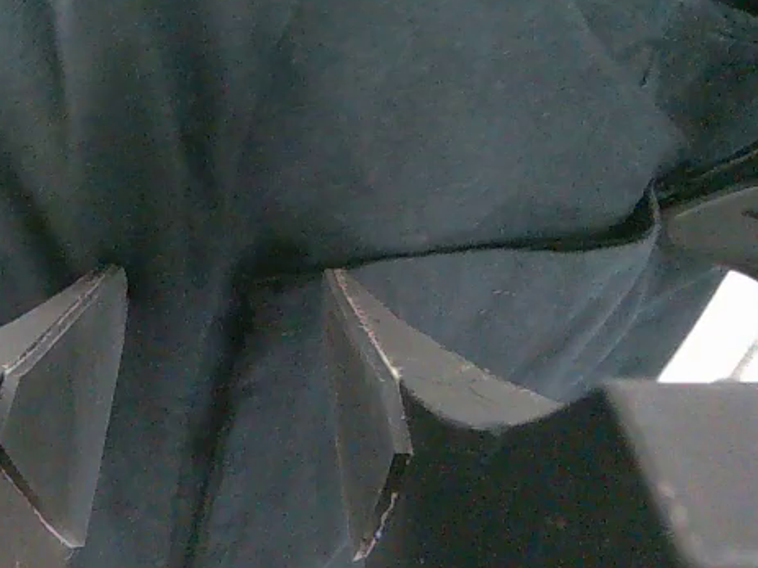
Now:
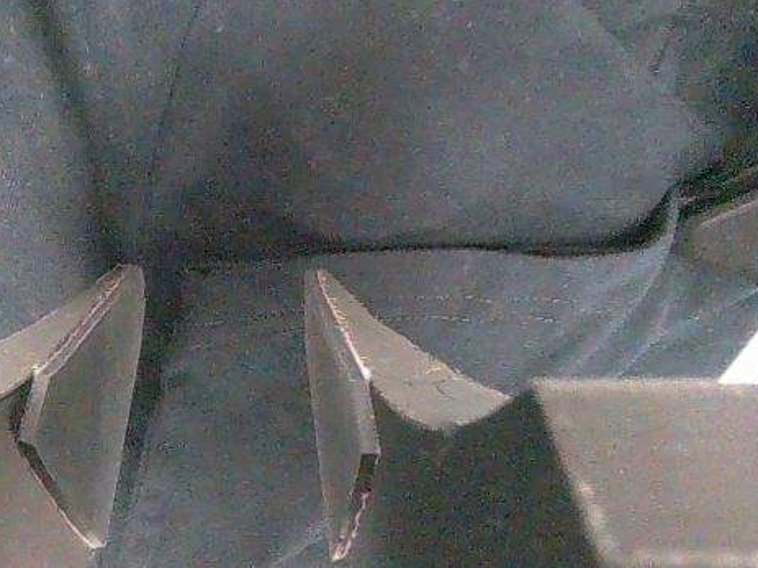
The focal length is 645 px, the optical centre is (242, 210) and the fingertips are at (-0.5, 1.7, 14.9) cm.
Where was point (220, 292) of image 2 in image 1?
[285, 302]
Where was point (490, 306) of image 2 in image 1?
[514, 299]
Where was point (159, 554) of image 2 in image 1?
[228, 560]
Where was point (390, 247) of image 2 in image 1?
[432, 252]
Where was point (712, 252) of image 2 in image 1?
[684, 239]
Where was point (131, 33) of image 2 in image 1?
[230, 61]
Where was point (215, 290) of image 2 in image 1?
[280, 300]
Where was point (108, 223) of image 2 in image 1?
[193, 237]
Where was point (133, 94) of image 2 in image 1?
[224, 115]
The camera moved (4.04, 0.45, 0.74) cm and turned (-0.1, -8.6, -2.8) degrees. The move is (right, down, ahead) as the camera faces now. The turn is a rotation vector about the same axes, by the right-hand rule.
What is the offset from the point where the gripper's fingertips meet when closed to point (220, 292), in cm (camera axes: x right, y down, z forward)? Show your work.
In image 1: (285, 302)
Lens distortion: small
Without the rotation = (285, 302) rotated by (0.1, 8.6, 2.8) degrees = (379, 307)
Shift in x = 379 - 220 = 159 px
Pixels from centre = 379 - 242 = 137 px
Depth = (focal length * move right - pixels from centre * move ahead) / shift = (645 * 4.04 - 137 * 0.74) / 159 = (2605.8 - 101.38) / 159 = 2504.42 / 159 = 15.8 cm
Right of the camera = (x - centre x) * depth / focal length = (220 - 242) * 15.8 / 645 = -0.5 cm
Down from the camera = (y - centre y) * depth / focal length = (292 - 210) * 15.8 / 645 = 2.0 cm
From the fingertips = (right, down, depth) - fingertips = (-0.5, 2.0, 15.8) - (-0.5, 1.7, 14.9) = (0.0, 0.3, 0.9) cm
Between the fingers? yes
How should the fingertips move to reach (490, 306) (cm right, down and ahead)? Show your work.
In image 1: (514, 299)
Lens distortion: small
Without the rotation = (514, 299) rotated by (0.1, 8.6, 2.8) degrees = (631, 322)
Shift in x = 631 - 490 = 141 px
Pixels from centre = 631 - 242 = 389 px
Depth = (focal length * move right - pixels from centre * move ahead) / shift = (645 * 4.04 - 389 * 0.74) / 141 = (2605.8 - 287.86) / 141 = 2317.94 / 141 = 16.4 cm
Right of the camera = (x - centre x) * depth / focal length = (490 - 242) * 16.4 / 645 = 6.3 cm
Down from the camera = (y - centre y) * depth / focal length = (306 - 210) * 16.4 / 645 = 2.4 cm
From the fingertips = (right, down, depth) - fingertips = (6.3, 2.4, 16.4) - (-0.5, 1.7, 14.9) = (6.8, 0.7, 1.5) cm
Between the fingers? no
